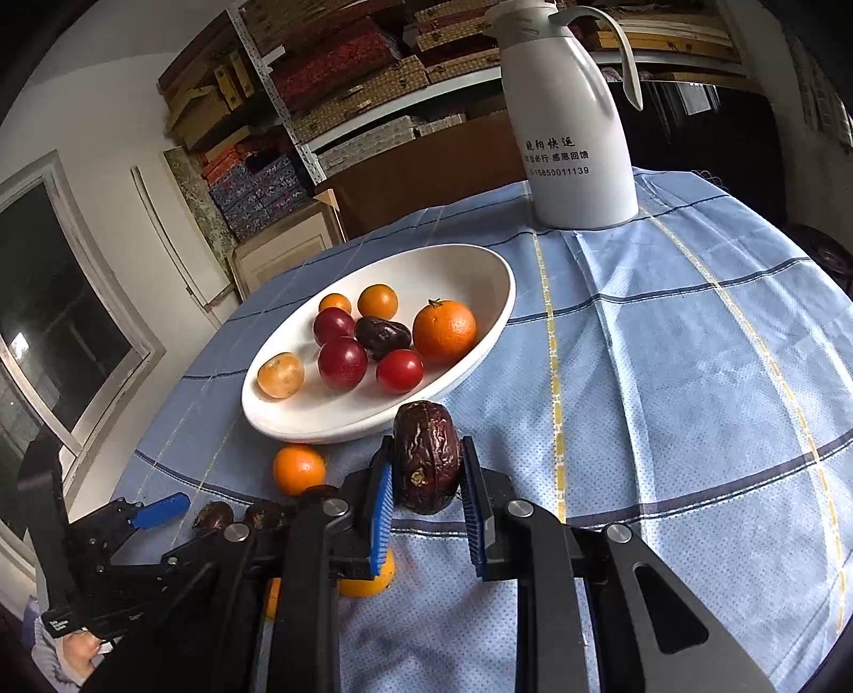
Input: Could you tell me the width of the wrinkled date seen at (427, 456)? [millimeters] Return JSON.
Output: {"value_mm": 23}
